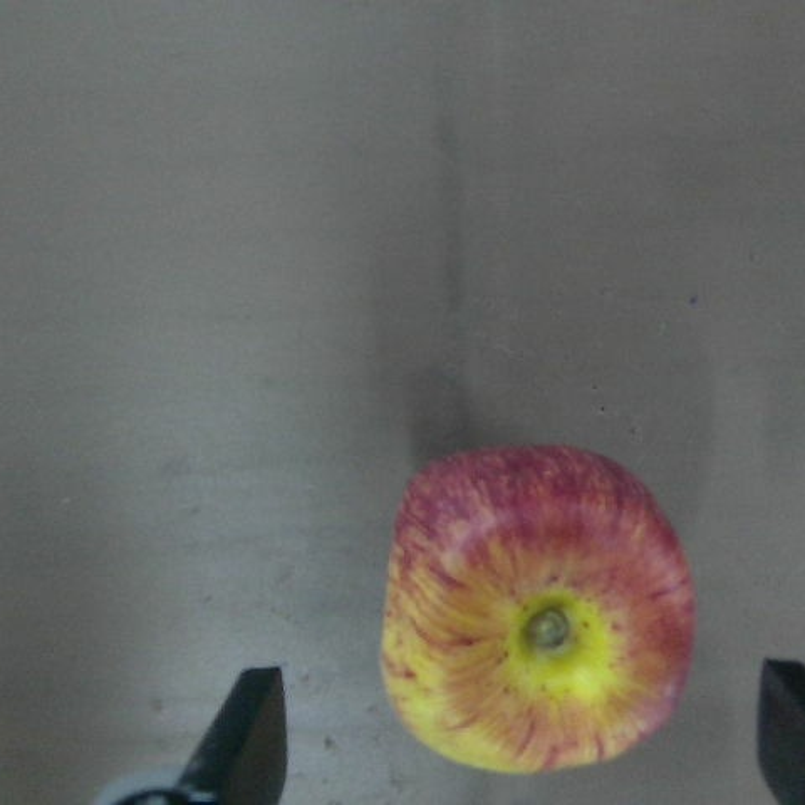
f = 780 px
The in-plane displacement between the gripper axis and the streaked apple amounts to 0.4 cm right and 1.6 cm up.
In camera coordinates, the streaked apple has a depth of 15.0 cm.
